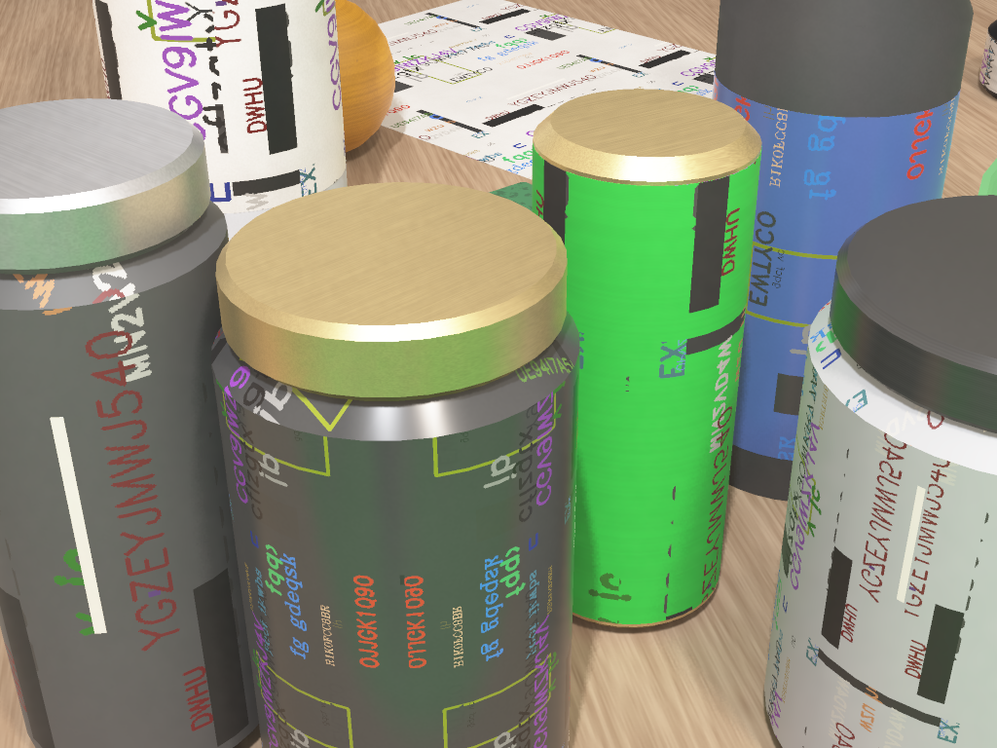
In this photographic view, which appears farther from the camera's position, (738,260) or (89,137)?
(738,260)

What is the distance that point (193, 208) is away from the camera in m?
0.262

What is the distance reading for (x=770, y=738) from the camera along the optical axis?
32.9 centimetres

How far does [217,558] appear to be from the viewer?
0.294 metres

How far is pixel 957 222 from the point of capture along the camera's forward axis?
0.949 ft

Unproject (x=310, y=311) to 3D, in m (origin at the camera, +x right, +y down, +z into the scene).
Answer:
(-0.032, -0.011, 0.232)

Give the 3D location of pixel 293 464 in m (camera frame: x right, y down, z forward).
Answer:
(-0.036, 0.016, 0.241)

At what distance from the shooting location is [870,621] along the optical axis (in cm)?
27.5

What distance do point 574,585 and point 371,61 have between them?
0.336 meters

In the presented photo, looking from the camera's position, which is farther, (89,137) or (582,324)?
(582,324)

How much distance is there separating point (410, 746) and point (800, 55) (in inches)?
7.74

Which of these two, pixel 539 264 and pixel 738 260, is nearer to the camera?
pixel 539 264

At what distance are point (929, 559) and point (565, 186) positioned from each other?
0.366 feet

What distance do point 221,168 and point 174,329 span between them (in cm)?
24.1

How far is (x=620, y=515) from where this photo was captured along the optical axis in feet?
1.113

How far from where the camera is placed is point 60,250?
24.5 centimetres

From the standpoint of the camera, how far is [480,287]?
0.784 ft

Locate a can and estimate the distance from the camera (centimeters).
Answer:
(650, 335), 31.2 centimeters
